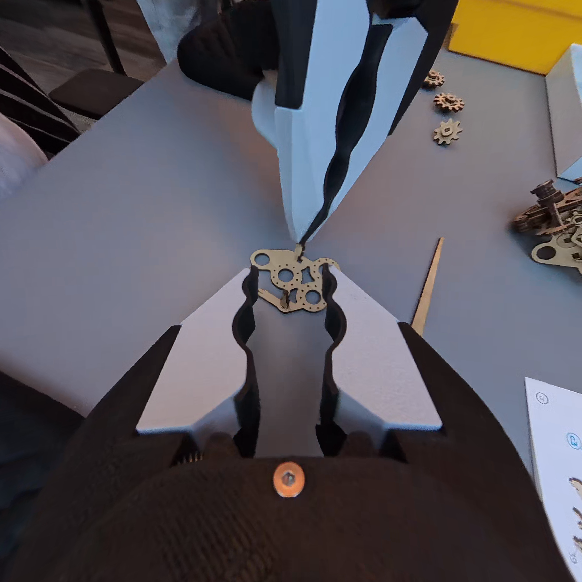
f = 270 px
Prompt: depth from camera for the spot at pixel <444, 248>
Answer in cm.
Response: About 20.0 centimetres from the camera.

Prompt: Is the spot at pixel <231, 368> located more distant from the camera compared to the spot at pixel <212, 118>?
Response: no

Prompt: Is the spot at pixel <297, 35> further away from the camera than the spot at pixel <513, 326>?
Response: no

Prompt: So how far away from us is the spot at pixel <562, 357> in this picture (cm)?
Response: Roughly 16.8 centimetres from the viewpoint.

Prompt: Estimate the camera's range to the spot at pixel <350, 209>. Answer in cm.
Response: The camera is 21.1 centimetres from the spot at pixel <350, 209>.

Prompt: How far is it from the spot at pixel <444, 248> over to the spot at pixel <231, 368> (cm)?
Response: The distance is about 18.8 centimetres.

